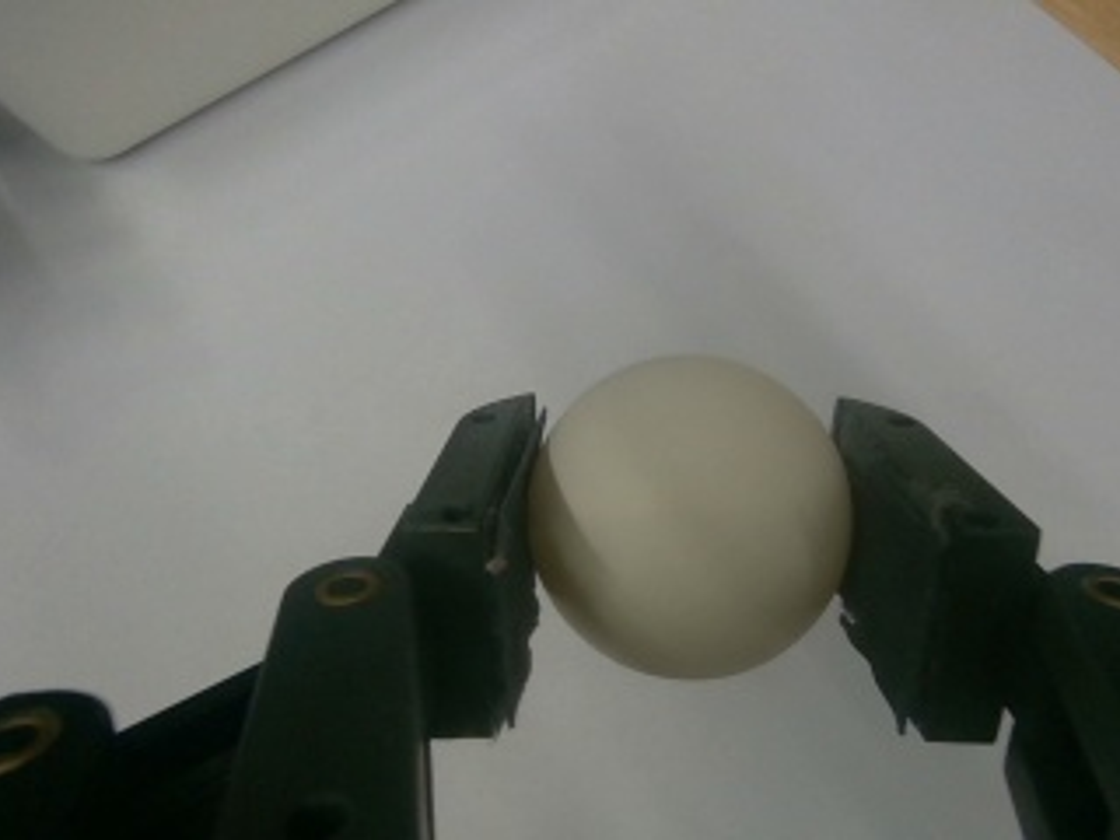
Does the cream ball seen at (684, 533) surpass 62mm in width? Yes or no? no
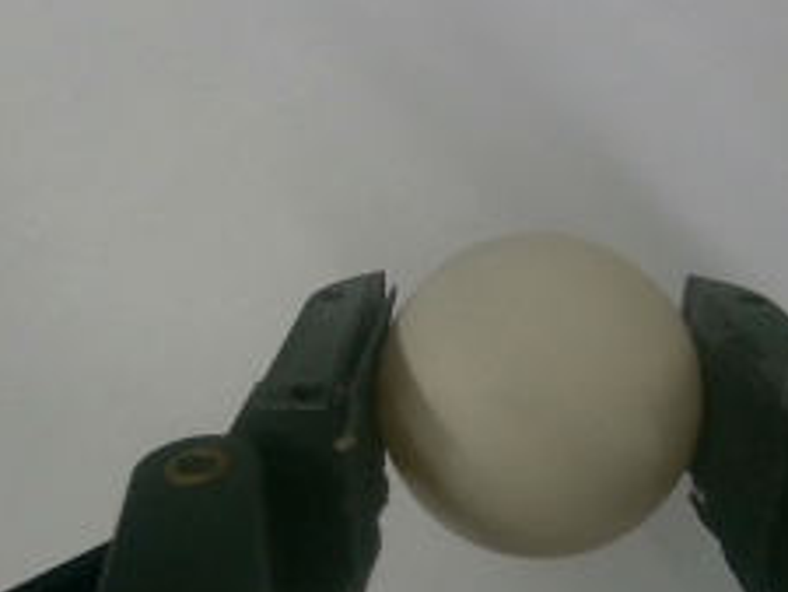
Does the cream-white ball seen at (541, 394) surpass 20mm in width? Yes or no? yes
